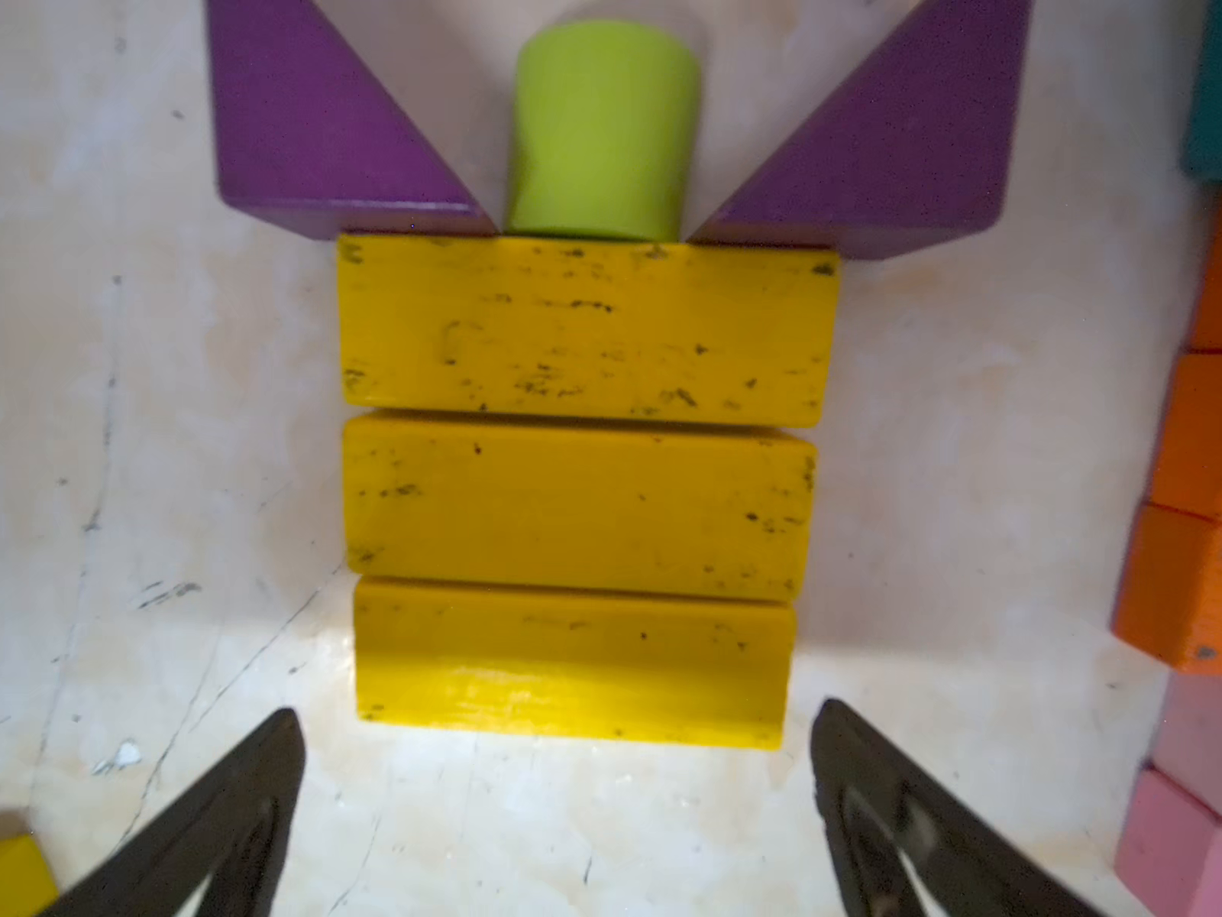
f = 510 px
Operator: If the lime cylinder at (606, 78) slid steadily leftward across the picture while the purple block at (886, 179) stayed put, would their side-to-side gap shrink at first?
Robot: No.
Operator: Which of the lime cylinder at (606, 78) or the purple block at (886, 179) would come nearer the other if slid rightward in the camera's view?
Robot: The lime cylinder.
